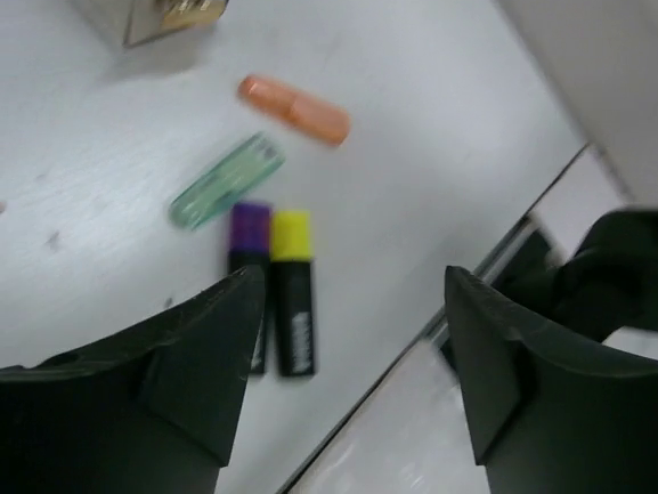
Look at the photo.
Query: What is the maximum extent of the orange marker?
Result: about 8.5 centimeters
